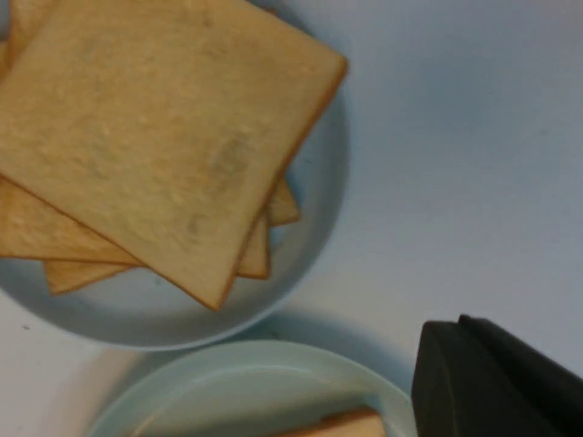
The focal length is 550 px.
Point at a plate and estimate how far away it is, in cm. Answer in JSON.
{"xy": [246, 389], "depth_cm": 25.0}
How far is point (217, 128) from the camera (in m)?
0.227
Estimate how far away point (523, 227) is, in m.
0.270
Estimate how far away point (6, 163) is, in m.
0.218
